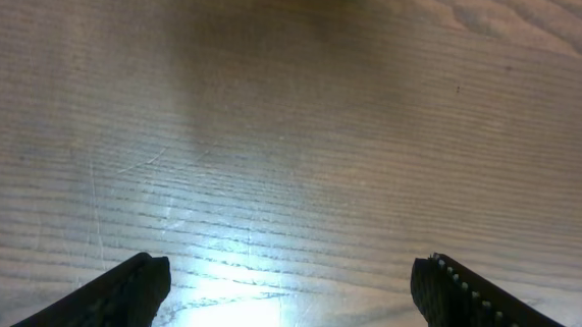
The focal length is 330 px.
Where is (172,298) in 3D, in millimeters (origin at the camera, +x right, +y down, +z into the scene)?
(-71, 81, 200)

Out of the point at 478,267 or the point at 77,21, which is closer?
the point at 77,21

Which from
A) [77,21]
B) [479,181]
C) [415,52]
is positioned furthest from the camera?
[479,181]

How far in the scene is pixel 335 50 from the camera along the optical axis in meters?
0.189

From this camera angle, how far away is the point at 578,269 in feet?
0.831

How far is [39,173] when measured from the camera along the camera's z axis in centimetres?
17.3

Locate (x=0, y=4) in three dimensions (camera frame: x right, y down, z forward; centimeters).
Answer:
(-13.9, -7.6, 15.6)

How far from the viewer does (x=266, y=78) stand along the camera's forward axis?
185mm

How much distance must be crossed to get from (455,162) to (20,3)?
258mm

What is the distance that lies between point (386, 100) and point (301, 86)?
0.054m

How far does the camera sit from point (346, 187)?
0.206 meters

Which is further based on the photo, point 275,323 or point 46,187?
point 275,323

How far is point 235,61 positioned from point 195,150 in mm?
54

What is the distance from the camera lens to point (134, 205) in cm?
18.5

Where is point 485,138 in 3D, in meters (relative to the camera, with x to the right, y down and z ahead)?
(0.129, -0.017, 0.218)

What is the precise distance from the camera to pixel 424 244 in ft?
0.736

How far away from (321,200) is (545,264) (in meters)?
0.185

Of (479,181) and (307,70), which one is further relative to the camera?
(479,181)

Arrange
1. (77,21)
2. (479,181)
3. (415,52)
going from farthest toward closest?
(479,181) → (415,52) → (77,21)

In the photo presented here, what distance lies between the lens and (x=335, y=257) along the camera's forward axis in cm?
21.4

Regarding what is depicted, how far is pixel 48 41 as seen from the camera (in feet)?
0.533

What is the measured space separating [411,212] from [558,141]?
119mm

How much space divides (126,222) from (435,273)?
163mm
